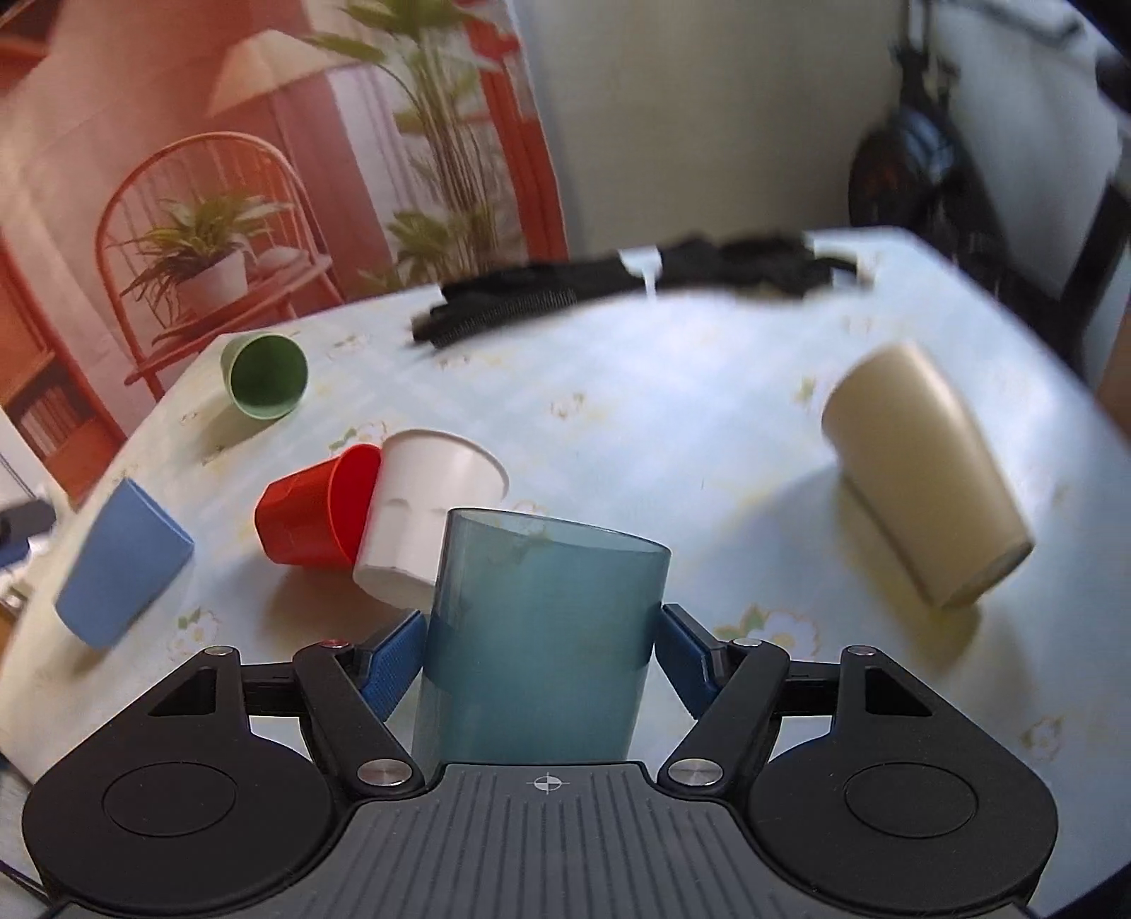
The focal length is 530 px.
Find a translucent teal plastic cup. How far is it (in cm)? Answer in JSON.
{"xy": [543, 611], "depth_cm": 11.0}
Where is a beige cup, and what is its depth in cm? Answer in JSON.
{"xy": [905, 435], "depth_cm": 18.1}
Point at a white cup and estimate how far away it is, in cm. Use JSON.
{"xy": [433, 473], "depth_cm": 22.5}
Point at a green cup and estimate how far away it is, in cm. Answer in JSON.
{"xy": [265, 365], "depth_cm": 39.3}
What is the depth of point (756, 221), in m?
1.235
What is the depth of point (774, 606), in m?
0.207
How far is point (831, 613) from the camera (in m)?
0.197
